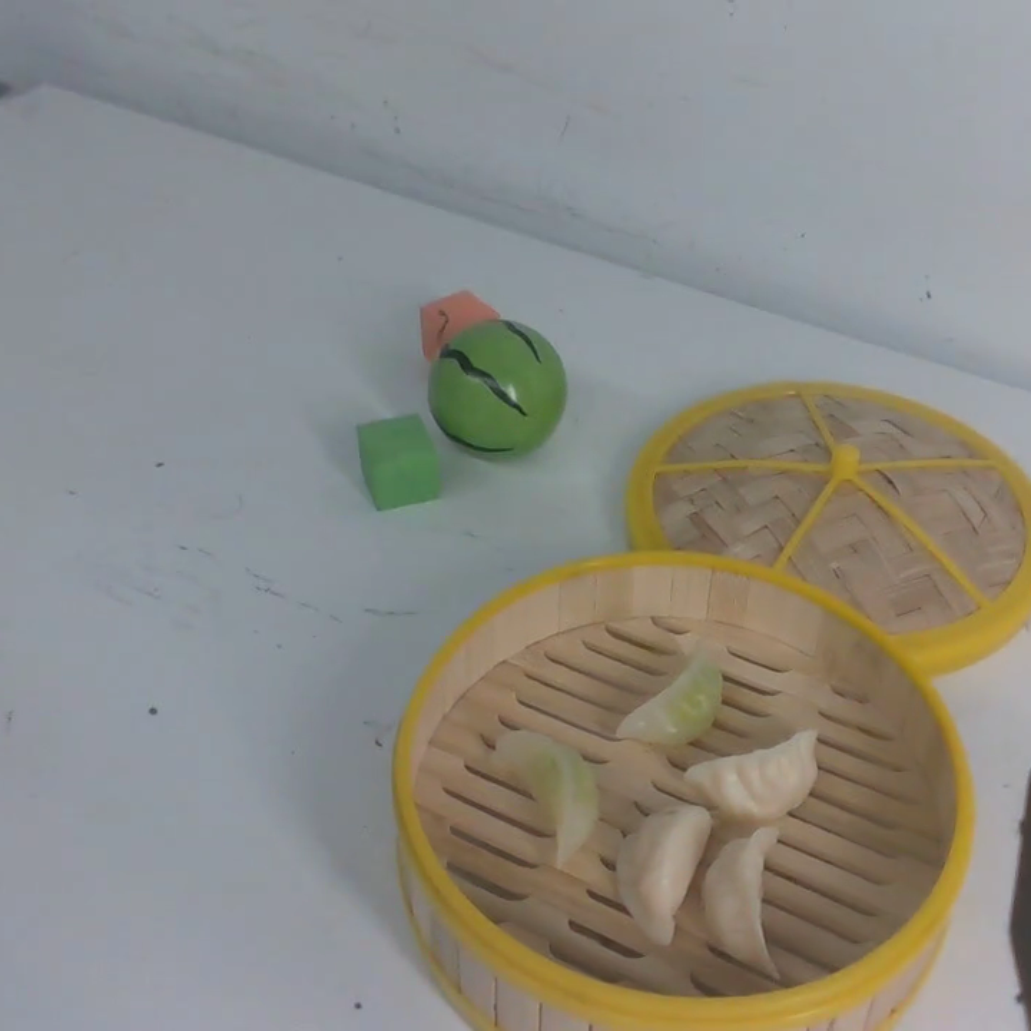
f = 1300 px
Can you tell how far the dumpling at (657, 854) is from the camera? ~18.9 inches
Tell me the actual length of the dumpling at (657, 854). ~1.7 inches
